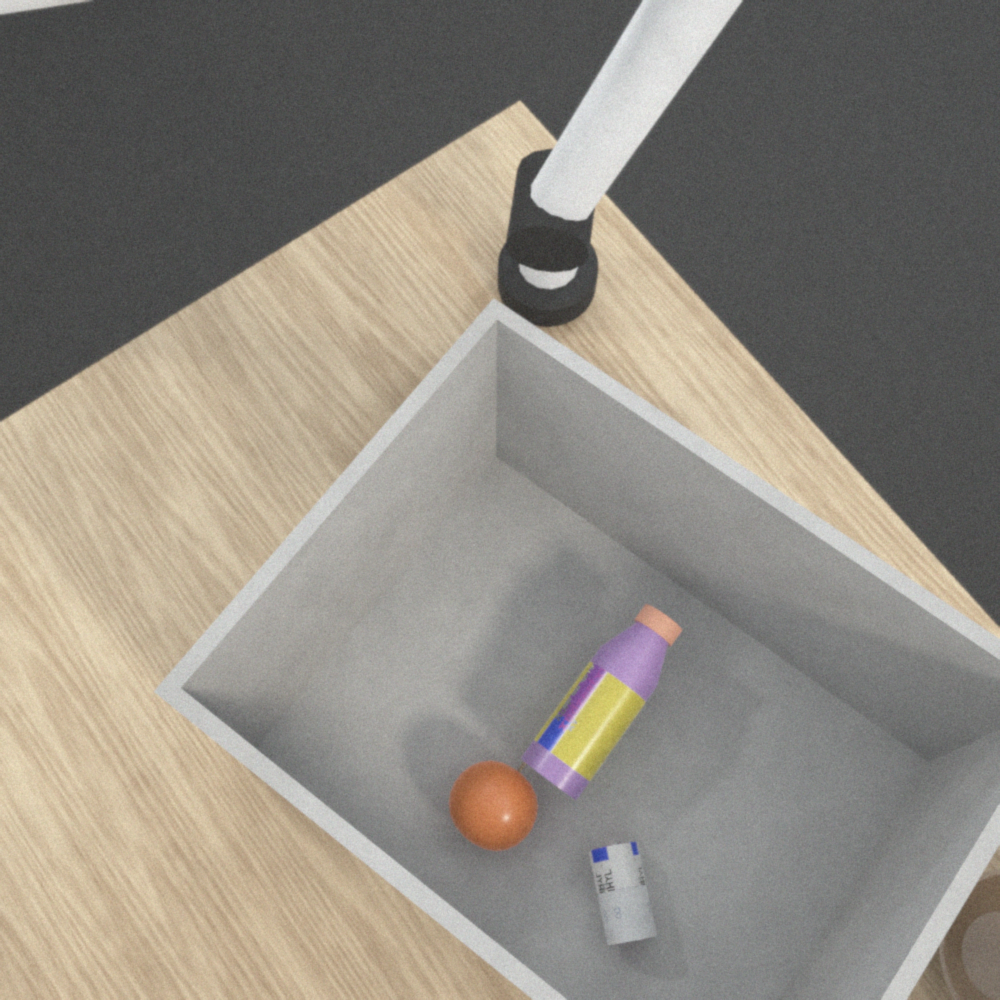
* **the bottle near <602, 703> distance from lens:** 31.8 inches
* **straight-line distance the spot at <625, 40> to the battery near <622, 893>:** 20.8 inches
* **camera range to the spot at <885, 805>:** 33.9 inches
